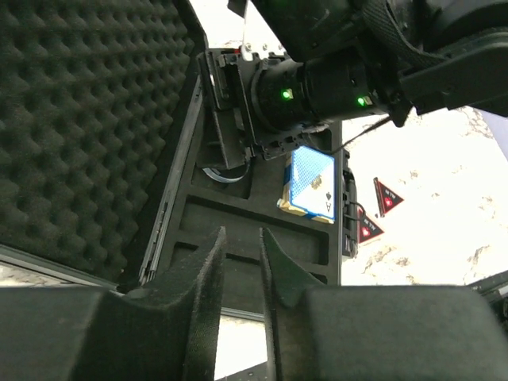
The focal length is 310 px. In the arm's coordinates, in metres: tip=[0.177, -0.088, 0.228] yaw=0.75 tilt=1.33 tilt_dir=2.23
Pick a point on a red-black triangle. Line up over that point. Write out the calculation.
Red-black triangle: pixel (389, 198)
Where the gripper would land: (174, 292)
Gap right in the image ≈ 0.325 m
Gap up in the image ≈ 0.164 m
Image right, in the arm's axes = (cos(yaw), sin(yaw)) = (cos(0.75), sin(0.75)) = (0.732, 0.682)
Image up, in the arm's axes = (-sin(yaw), cos(yaw)) = (-0.682, 0.732)
Move = gap right × image right + gap up × image up = 0.325 × (0.732, 0.682) + 0.164 × (-0.682, 0.732) = (0.126, 0.342) m
Target = tip + move = (0.177, -0.088) + (0.126, 0.342) = (0.303, 0.254) m
Distance to move = √(0.126² + 0.342²) = 0.364 m
Already lined up (within 0.02 m)? 0.364 ≥ 0.02, so no
